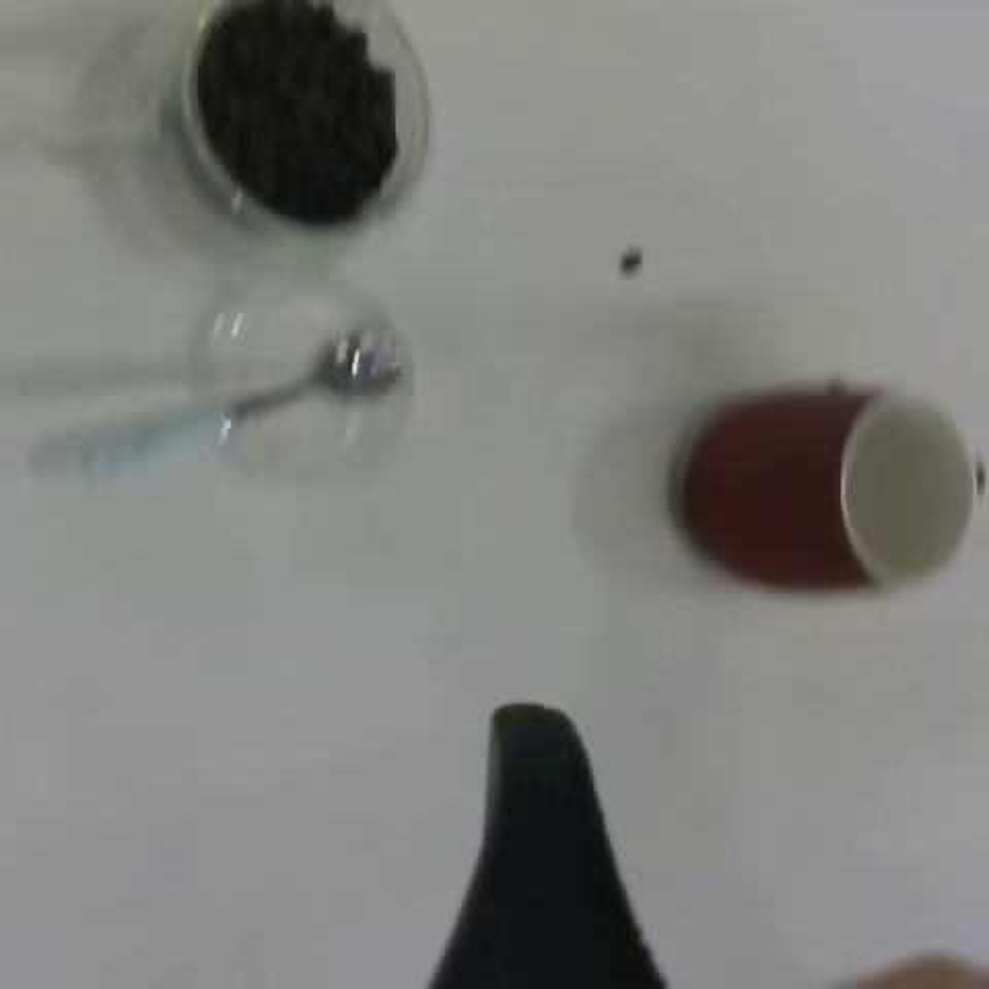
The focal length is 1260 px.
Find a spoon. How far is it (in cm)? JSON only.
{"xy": [145, 431], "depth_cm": 46.0}
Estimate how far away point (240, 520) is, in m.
0.477
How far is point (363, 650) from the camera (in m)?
0.500
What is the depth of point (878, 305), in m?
0.617
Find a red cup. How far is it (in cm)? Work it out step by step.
Location: (771, 491)
Edge pixels: (824, 386), (824, 590)
Size in pixels = 590 - 386 = 204 px
True size ≈ 8.3 cm
Depth = focal length · true size / size in pixels = 1260 · 8.3 / 204 = 51.3 cm
